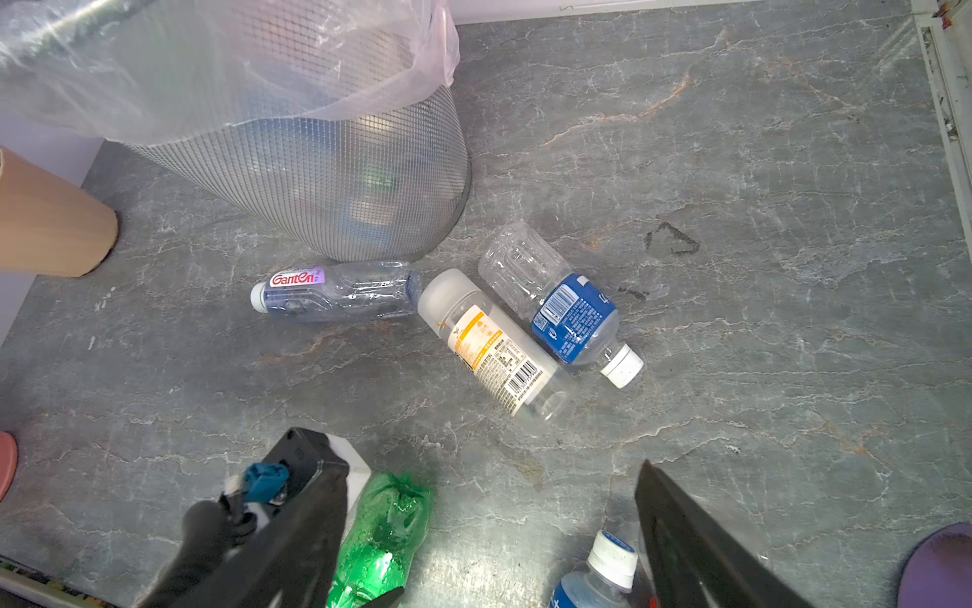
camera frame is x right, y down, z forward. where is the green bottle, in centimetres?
(-8.1, 17.8, 27.3)

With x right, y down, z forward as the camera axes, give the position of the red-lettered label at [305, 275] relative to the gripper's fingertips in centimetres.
(-18.8, -6.7, 25.3)

